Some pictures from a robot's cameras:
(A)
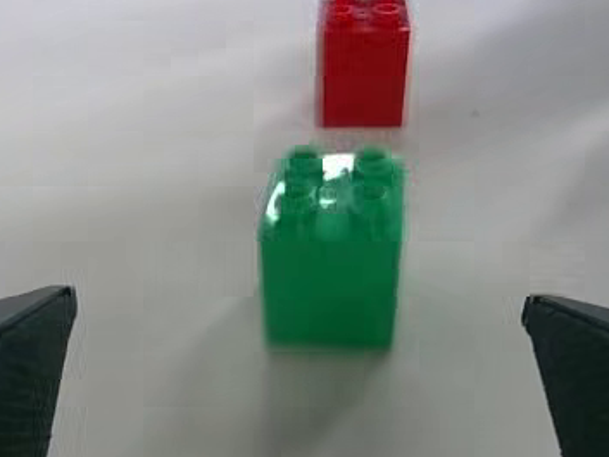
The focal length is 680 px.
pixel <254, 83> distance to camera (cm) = 29.8
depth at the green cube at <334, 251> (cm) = 16.1
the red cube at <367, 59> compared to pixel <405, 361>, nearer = pixel <405, 361>
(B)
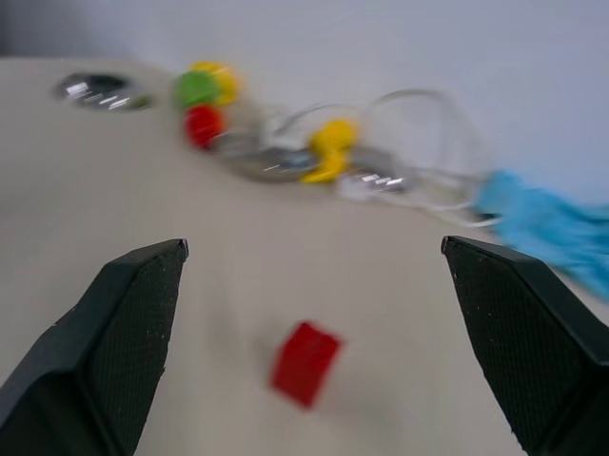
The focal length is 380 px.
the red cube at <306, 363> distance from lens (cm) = 21.5
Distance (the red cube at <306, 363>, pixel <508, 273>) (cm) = 16.2
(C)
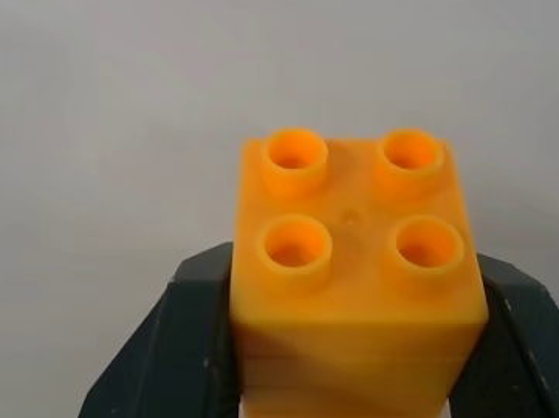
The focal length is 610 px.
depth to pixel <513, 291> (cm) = 7.3
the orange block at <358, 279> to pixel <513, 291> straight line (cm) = 1.9
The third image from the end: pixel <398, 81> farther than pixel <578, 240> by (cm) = 5.3
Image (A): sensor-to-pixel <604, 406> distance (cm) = 8.2
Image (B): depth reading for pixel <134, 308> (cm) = 6.9
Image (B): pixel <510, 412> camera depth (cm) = 7.2
